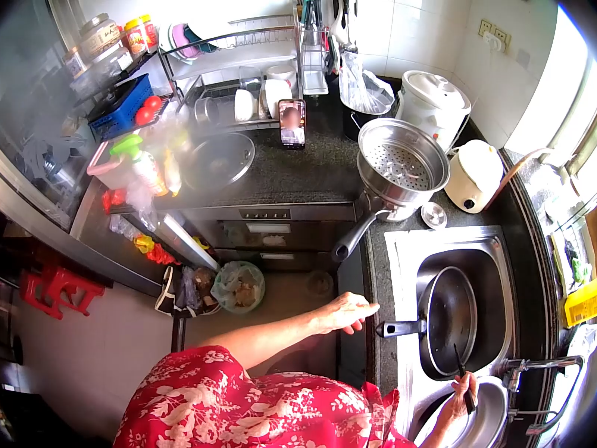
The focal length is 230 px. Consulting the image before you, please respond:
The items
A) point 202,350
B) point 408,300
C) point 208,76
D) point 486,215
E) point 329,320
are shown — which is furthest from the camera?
point 208,76

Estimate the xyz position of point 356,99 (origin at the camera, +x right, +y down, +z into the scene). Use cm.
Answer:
(18.0, -37.7, 61.1)

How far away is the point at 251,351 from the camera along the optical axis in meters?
0.297

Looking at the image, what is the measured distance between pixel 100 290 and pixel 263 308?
1275 millimetres

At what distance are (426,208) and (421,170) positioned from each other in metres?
0.115

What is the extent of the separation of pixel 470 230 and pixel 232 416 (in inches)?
28.34

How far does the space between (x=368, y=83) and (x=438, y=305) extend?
2.414 feet

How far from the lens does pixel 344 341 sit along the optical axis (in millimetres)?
1048

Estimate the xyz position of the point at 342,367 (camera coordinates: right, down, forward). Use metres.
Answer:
(0.230, 0.724, 0.982)

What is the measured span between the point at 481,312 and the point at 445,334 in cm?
15.0

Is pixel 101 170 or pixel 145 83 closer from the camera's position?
pixel 101 170

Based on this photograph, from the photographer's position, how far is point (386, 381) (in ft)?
1.255

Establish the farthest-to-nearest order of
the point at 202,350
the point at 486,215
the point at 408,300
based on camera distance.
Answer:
the point at 486,215 > the point at 408,300 > the point at 202,350

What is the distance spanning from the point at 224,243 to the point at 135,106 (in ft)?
2.373

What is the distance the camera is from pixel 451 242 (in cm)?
53.5

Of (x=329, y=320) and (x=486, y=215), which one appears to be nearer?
(x=329, y=320)

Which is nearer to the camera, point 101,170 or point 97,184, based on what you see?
point 101,170

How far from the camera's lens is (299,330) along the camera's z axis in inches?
12.93

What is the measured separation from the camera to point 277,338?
0.320 m

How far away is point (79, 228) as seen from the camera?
49.9 cm

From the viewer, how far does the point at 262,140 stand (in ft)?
2.319

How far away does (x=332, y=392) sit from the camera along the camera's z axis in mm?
194

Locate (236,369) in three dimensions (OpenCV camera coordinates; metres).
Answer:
(-0.067, 0.162, 0.211)
